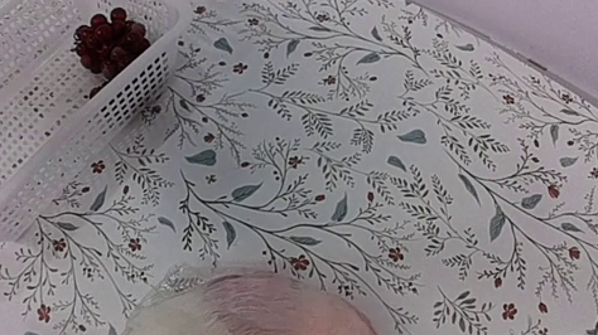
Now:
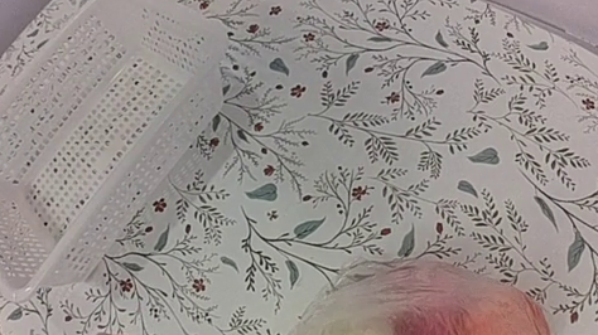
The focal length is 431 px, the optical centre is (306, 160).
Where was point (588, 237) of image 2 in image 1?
[508, 212]
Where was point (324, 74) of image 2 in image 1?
[266, 55]
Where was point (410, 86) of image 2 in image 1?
[346, 71]
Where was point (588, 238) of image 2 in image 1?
[508, 213]
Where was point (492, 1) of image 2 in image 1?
[425, 7]
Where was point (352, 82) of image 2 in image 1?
[292, 64]
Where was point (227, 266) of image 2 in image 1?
[164, 226]
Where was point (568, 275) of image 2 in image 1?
[490, 244]
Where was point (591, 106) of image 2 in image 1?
[510, 101]
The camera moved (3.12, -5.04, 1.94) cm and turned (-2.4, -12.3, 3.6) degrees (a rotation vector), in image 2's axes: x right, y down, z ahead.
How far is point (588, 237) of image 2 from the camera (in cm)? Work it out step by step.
Match in image 1: (508, 212)
Lens distortion: too large to triangulate
Depth by eye: about 34.2 cm
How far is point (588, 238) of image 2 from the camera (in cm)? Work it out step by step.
Match in image 1: (508, 213)
Lens distortion: too large to triangulate
Depth by eye: about 34.2 cm
